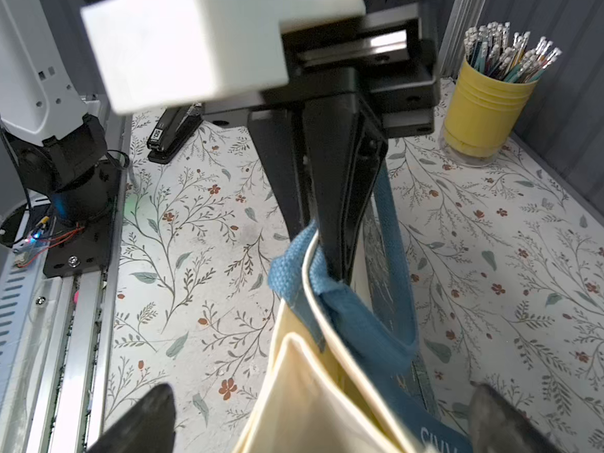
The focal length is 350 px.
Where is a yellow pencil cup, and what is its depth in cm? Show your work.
Location: (486, 102)
Edge pixels: (470, 164), (497, 80)
Size in pixels = √((497 - 470)² + (164 - 80)²) = 88 px
True size ≈ 14.4 cm
Depth = focal length · true size / size in pixels = 350 · 14.4 / 88 = 57.3 cm
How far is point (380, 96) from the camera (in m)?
0.13
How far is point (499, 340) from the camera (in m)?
0.41
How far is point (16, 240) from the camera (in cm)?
44.6
